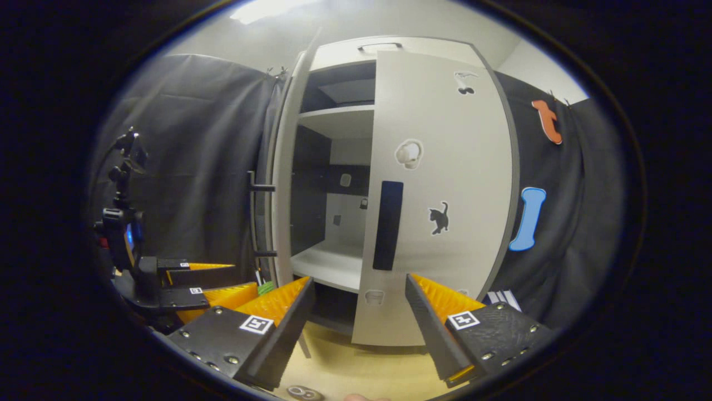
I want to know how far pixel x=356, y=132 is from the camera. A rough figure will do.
The depth of pixel x=356, y=132 is 50 centimeters.
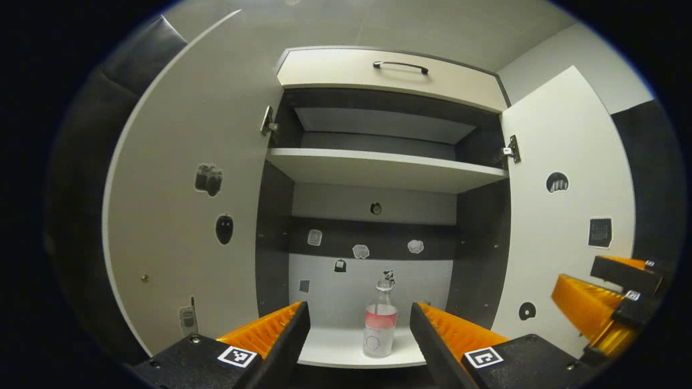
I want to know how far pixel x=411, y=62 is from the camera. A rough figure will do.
The depth of pixel x=411, y=62 is 40 centimeters.
